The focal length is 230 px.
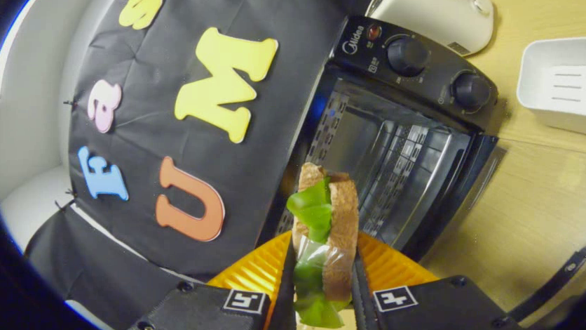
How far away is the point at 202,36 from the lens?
595 millimetres

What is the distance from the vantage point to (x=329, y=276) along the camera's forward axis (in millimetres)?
101

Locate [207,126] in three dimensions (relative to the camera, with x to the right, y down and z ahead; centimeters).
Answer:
(-27.8, -13.5, 68.0)

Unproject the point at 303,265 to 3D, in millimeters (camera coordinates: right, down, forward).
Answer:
(4, 60, 108)

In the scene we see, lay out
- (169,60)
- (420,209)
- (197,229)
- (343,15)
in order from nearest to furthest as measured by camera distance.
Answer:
(420,209), (343,15), (169,60), (197,229)

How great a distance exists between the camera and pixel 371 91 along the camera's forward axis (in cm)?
17.1

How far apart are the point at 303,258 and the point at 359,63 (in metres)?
0.156

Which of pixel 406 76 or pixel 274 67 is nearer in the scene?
pixel 406 76

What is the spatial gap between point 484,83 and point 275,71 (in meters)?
0.567

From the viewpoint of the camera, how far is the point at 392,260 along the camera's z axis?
0.096 meters

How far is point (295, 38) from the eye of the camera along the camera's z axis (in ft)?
1.840

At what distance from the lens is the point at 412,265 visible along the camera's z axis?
8.8cm

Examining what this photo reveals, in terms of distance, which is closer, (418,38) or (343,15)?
(418,38)

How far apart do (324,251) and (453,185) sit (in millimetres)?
167

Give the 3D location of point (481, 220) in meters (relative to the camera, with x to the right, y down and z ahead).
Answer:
(0.181, 0.070, 0.158)

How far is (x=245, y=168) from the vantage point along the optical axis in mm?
696

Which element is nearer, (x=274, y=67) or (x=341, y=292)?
(x=341, y=292)

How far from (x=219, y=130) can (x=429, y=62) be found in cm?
63.6

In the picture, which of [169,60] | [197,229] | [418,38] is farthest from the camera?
[197,229]

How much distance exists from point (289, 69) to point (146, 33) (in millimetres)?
654

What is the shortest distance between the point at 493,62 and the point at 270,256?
1.104 feet

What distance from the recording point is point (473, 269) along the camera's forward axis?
0.141 meters

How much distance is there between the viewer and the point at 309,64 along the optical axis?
0.582 metres
